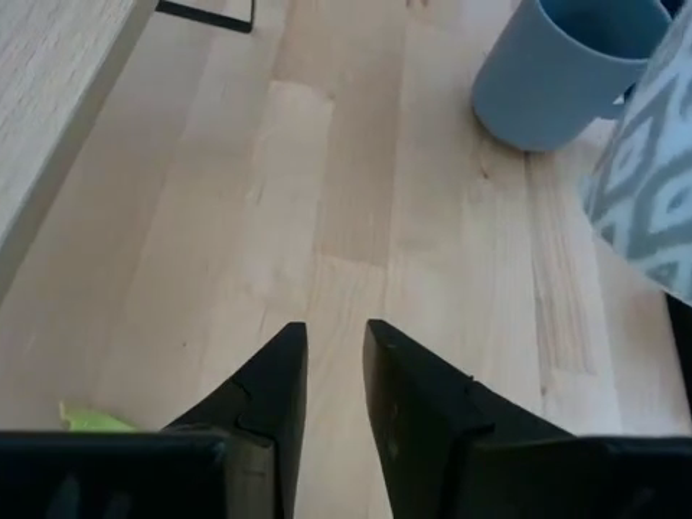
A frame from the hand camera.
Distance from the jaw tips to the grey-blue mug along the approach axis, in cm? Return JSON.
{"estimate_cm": 19.0}

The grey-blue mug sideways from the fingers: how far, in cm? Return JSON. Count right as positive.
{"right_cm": 14.4}

